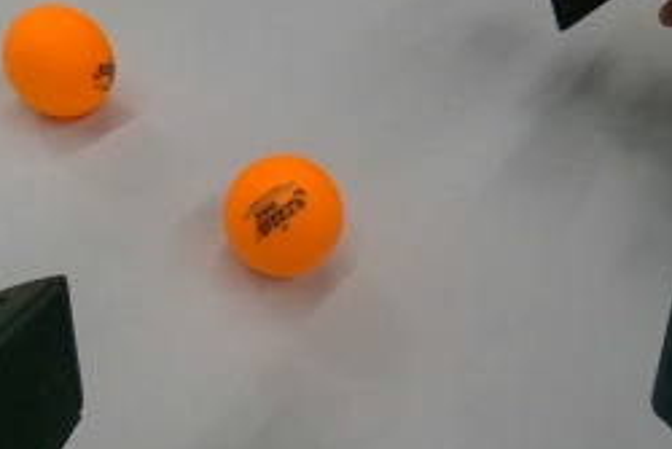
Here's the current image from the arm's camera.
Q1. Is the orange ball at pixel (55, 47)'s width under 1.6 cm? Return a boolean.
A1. false

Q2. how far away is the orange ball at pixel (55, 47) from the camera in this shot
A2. about 0.21 m

